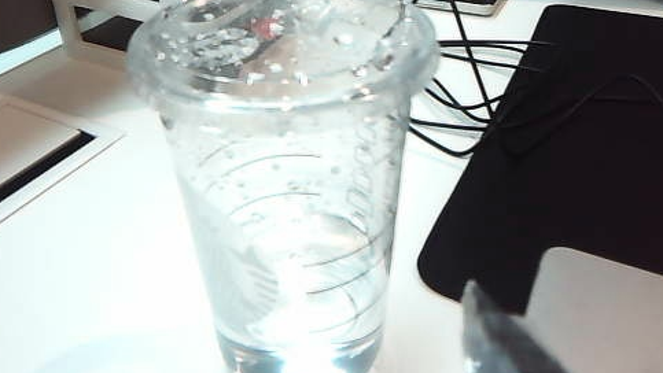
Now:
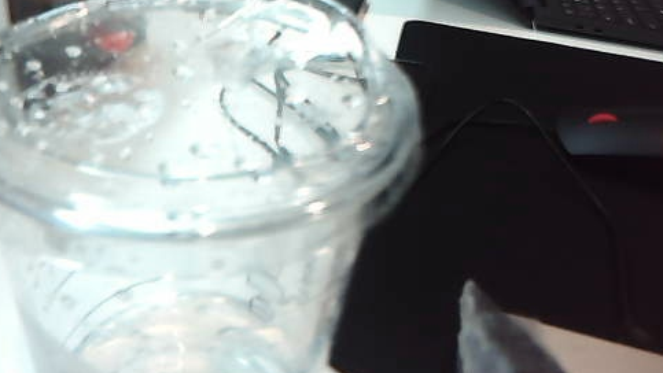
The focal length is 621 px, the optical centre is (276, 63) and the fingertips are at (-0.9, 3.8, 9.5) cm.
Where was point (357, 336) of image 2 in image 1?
[442, 255]
